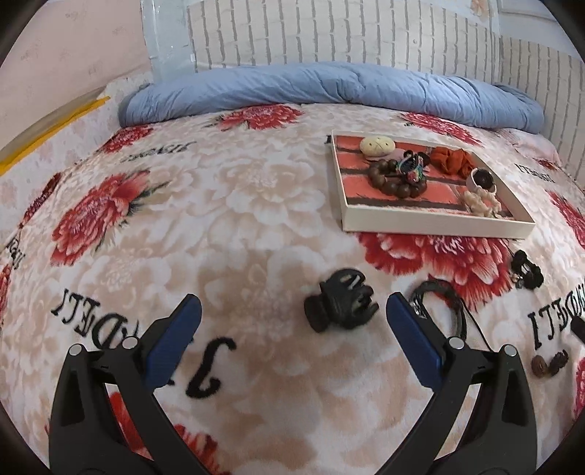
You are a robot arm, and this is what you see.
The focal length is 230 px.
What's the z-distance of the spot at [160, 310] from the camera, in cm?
17.5 cm.

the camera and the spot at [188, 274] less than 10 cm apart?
No.

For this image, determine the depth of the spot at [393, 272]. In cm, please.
20.1 cm.

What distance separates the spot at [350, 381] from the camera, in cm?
13.4 cm.

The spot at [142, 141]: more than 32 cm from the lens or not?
Yes.

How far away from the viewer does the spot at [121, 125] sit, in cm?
71.5 cm.

